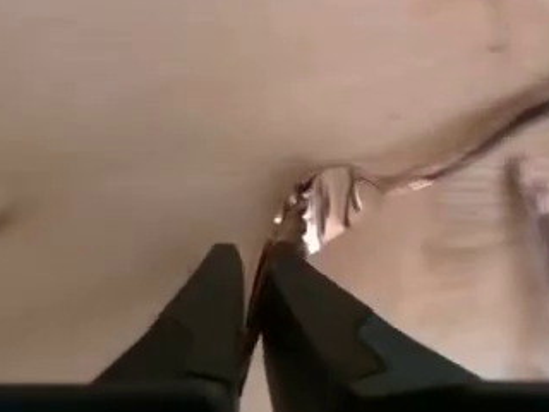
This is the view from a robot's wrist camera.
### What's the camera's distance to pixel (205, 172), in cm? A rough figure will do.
10

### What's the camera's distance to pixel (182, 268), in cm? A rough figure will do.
10

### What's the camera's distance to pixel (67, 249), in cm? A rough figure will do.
9

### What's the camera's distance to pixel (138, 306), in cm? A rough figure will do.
10

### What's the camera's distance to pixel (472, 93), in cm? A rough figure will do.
15

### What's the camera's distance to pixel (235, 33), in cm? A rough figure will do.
10

